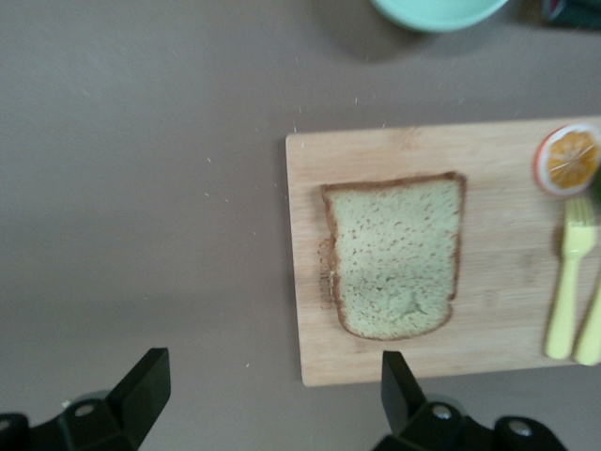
For alignment with the dried orange slice at (568,155), is a rightward move of the end effector required?
A. No B. Yes
Answer:
B. Yes
If the hand keeps moving straight where it points, how far until the fingertips are level with the dried orange slice at (568,155)?
A. 40 millimetres B. 140 millimetres C. 75 millimetres
Answer:
B. 140 millimetres
Which direction, up or down in its own view, must the hand go to point right at the dried orange slice at (568,155)?
A. up B. down
Answer:
A. up
